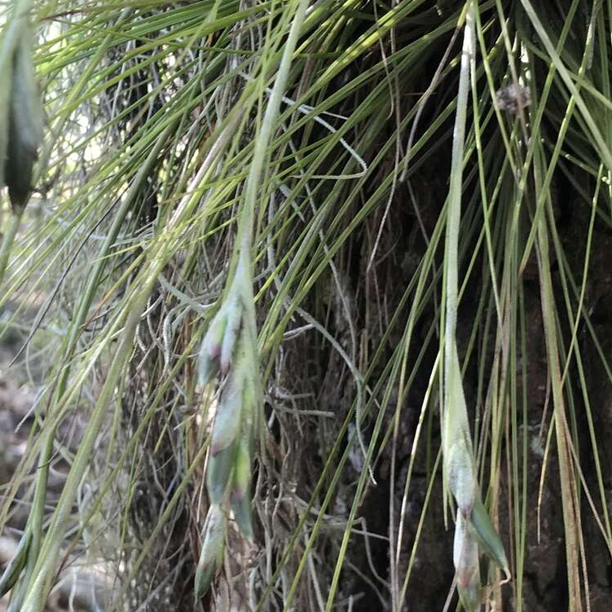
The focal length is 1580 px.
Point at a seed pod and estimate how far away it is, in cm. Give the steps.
Location: (23, 126)
Edge pixels: (19, 209), (26, 33)
Span in pixels = sqrt((26 - 19)^2 + (209 - 33)^2) = 176 px
Actual span ≈ 2.9 cm
Distance from the camera = focal length * actual span / span in pixels = 1580 * 2.9 / 176 = 26.0 cm
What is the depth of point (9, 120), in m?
0.257
